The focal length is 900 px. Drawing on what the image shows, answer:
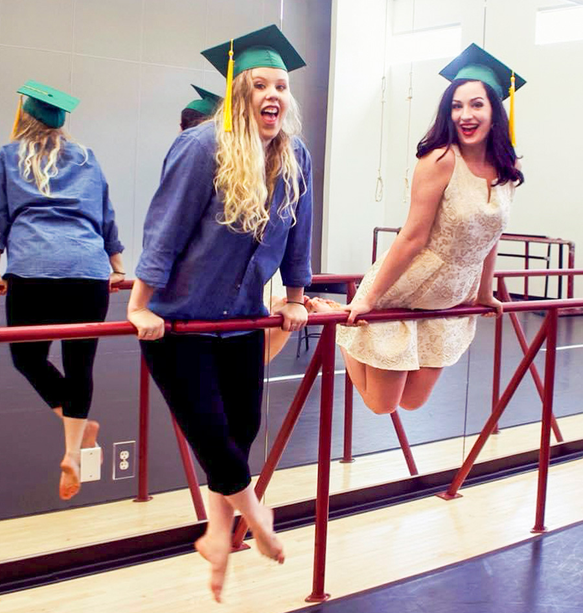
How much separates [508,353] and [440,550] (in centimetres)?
159

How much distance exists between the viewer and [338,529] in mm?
3217

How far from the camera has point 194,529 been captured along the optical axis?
299cm

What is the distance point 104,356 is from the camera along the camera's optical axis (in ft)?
8.72

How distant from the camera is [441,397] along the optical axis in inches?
156

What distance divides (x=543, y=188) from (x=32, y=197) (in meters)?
3.75

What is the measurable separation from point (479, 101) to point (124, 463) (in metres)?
1.58

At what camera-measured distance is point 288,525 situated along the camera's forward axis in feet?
10.5

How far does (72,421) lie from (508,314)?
287cm

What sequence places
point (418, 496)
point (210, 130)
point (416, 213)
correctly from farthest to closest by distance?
point (418, 496) > point (416, 213) > point (210, 130)

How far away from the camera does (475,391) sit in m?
3.92

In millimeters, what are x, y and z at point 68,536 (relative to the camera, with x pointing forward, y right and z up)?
(2775, -686, -710)

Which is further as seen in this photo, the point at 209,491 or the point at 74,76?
the point at 74,76

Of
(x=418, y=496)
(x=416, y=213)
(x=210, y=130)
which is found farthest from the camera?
(x=418, y=496)

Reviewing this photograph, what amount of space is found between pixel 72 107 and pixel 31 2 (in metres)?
0.39

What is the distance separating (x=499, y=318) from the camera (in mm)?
4309

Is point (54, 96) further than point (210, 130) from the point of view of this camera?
Yes

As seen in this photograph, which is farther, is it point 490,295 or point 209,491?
point 490,295

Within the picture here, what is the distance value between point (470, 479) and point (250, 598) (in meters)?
1.52

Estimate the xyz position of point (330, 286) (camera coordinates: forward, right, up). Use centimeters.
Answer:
(409, 17, 9)

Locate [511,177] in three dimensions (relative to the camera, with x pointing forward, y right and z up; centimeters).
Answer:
(280, 68, 40)

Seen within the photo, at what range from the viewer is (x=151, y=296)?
2168mm

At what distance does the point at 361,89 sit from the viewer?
13.4ft
